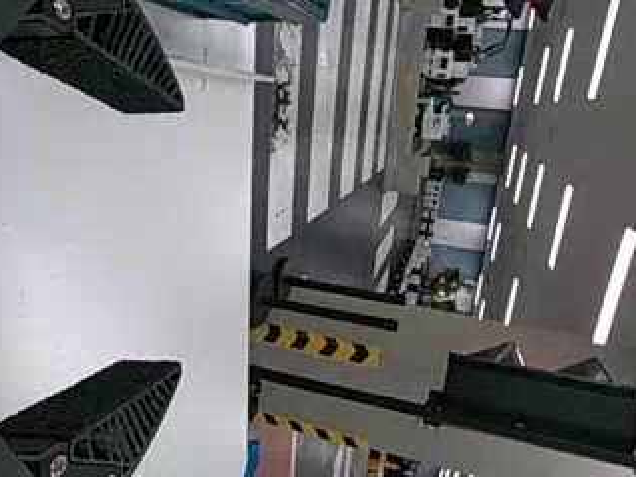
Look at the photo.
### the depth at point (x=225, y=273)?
69 cm

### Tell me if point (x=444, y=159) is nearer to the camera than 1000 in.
Yes

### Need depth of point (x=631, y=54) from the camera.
437 cm

